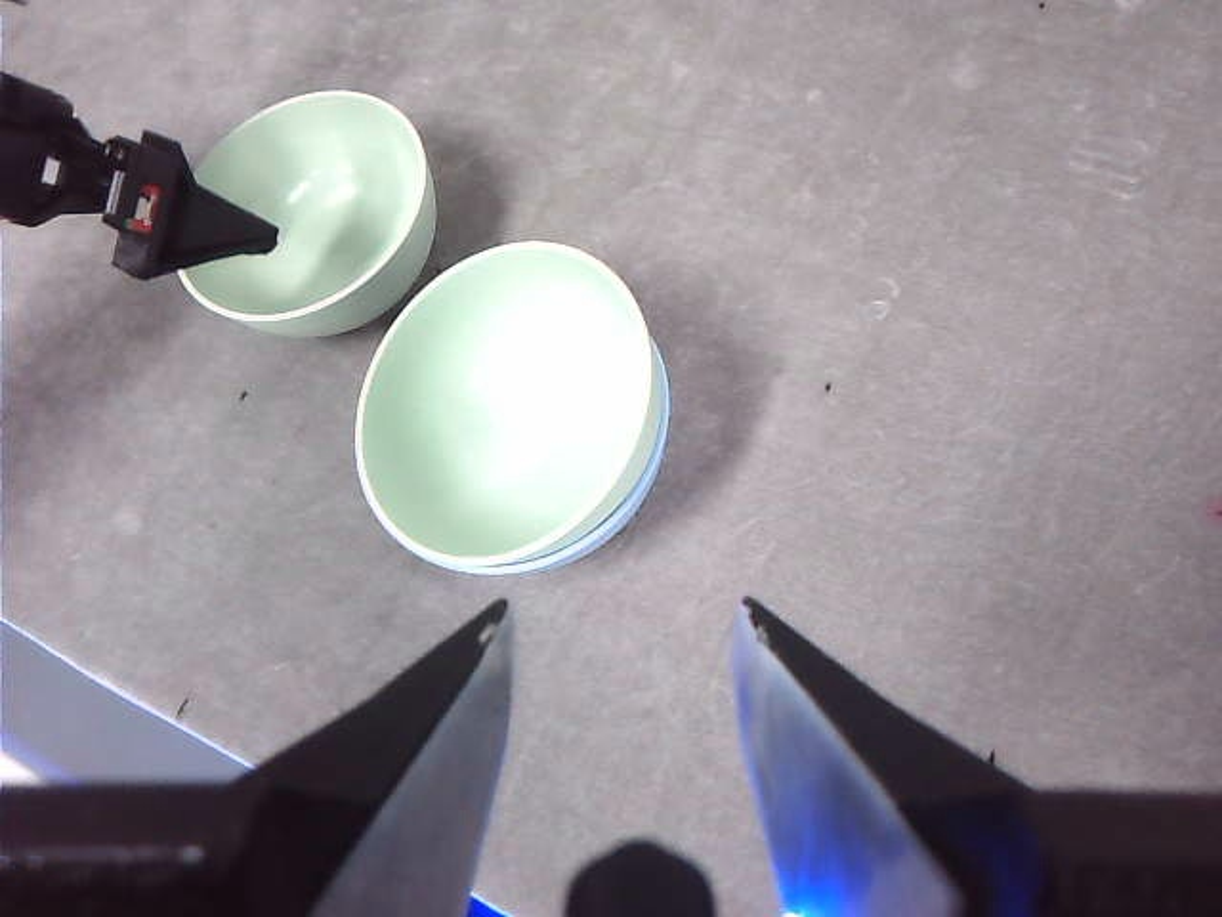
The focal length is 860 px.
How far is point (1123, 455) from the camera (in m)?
0.35
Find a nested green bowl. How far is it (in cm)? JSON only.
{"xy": [506, 402], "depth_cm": 40.9}
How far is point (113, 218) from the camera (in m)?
0.36
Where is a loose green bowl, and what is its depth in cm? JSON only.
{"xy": [316, 213], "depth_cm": 48.0}
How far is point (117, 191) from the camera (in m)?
0.35
